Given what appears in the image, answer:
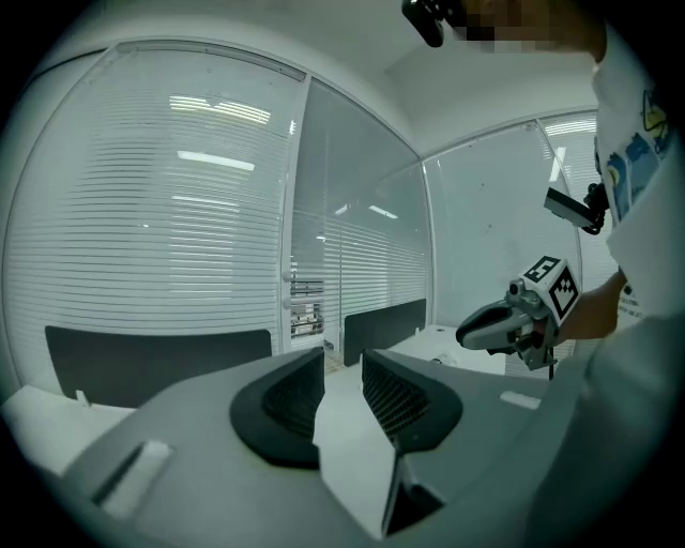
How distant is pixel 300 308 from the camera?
56.9 centimetres

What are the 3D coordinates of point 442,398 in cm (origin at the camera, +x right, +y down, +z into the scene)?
(3.6, 4.6, 4.4)

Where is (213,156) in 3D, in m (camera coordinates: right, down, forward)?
(-0.417, -0.372, 0.375)

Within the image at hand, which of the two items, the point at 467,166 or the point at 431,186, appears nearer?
the point at 467,166

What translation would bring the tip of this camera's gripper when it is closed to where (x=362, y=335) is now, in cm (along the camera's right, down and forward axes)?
(8.3, 23.8, 58.9)

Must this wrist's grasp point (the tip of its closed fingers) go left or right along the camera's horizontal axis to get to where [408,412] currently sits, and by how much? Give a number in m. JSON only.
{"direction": "right", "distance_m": 0.023}

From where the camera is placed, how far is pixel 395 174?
103.0cm

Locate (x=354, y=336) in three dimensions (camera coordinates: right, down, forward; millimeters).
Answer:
(55, 284, 672)

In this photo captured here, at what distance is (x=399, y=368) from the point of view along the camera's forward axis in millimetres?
72

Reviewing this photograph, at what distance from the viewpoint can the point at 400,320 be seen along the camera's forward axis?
900mm

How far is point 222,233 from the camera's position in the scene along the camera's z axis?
40.9cm

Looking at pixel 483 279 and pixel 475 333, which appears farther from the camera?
pixel 483 279

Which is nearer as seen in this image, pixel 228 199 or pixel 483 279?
pixel 228 199

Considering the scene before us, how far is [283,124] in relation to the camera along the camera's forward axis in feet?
1.71

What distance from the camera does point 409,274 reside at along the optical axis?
3.476ft

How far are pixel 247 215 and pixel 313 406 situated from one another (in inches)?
21.04

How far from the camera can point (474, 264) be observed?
1.03 metres

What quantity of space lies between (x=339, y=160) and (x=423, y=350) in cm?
109.4

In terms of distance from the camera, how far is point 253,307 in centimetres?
45.9

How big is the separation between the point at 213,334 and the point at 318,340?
37.3 cm

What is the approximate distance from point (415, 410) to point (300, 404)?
64mm

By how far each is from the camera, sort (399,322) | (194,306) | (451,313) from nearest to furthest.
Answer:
(194,306) < (399,322) < (451,313)

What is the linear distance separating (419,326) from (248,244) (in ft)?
3.71

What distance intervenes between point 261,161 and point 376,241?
0.65 meters

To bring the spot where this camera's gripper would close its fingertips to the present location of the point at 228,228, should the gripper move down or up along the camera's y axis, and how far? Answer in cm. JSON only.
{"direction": "up", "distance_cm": 18.3}

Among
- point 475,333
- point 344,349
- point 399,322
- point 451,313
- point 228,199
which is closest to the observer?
point 475,333

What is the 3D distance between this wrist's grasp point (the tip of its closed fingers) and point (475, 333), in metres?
0.20
